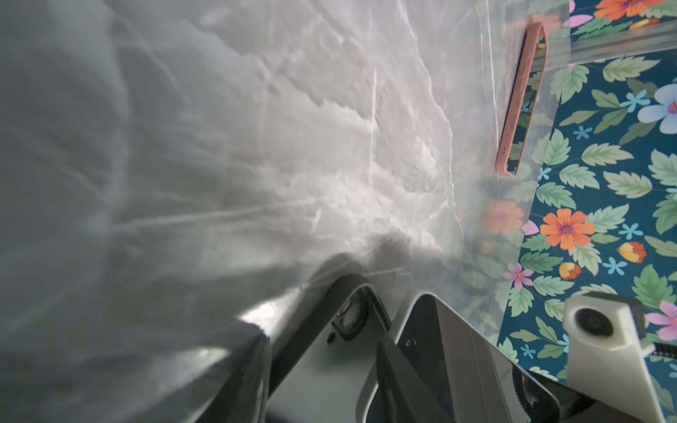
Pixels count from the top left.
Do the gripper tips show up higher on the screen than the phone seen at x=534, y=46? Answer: No.
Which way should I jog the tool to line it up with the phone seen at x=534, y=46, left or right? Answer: right
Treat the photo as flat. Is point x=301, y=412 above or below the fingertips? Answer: Point x=301, y=412 appears below the fingertips in the photo.
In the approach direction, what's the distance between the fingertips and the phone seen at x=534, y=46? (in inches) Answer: It's 9.1 in.
